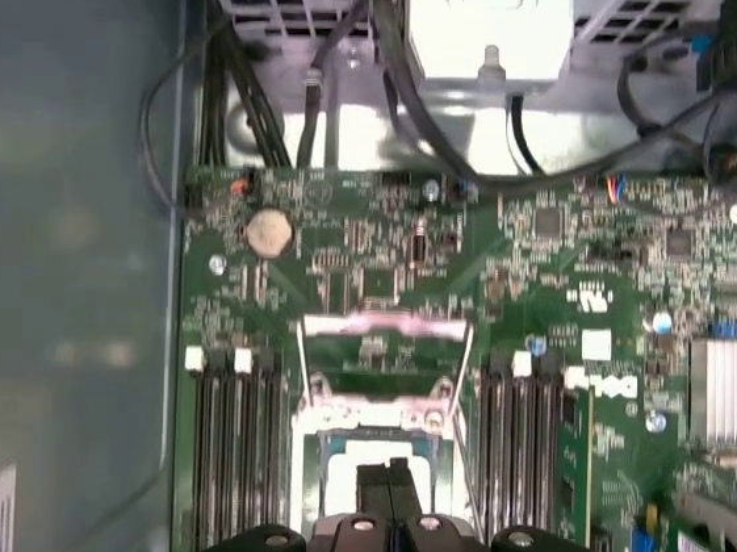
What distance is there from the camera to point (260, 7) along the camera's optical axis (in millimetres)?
214

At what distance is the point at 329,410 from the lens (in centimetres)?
22.4

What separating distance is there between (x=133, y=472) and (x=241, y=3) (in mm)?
191

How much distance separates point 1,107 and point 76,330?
67 millimetres

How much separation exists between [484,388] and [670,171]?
5.25 inches

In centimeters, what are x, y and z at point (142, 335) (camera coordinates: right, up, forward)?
(-8.8, -2.3, 20.0)

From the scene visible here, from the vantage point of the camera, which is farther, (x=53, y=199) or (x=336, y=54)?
(x=336, y=54)

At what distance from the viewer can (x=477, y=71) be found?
15.2 centimetres

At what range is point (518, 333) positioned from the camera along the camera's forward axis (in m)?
0.231

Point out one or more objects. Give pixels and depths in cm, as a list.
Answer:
- cpu cover (385, 330): 23.1 cm

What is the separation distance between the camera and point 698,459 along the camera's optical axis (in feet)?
0.751

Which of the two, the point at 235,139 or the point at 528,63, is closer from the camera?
the point at 528,63

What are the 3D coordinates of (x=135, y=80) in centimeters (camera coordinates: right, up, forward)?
(-8.6, 7.2, 18.8)

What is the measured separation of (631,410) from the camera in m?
0.230

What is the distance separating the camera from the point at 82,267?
6.14 inches

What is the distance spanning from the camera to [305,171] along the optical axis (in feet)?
0.766

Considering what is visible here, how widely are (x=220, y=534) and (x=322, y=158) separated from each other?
0.576 feet

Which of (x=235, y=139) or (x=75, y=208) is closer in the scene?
(x=75, y=208)
